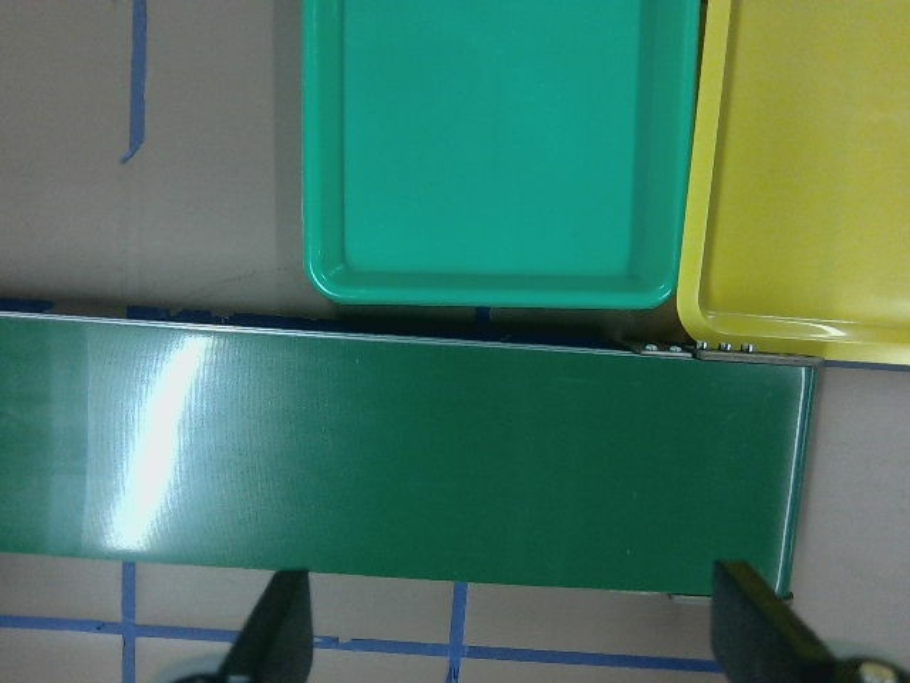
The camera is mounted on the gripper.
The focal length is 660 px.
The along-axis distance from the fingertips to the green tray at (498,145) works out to 0.310 m.
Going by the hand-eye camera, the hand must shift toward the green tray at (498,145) up.
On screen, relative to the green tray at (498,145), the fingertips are lower.
